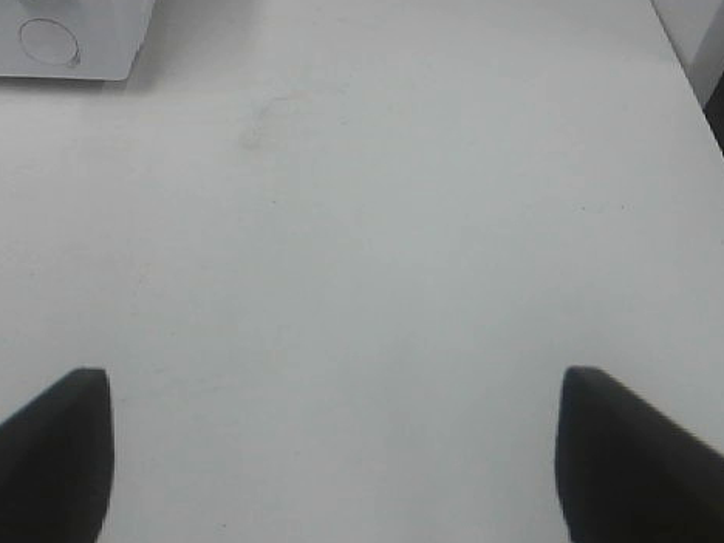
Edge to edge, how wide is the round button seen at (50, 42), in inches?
1.4 inches
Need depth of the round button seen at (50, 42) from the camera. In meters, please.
0.491 meters
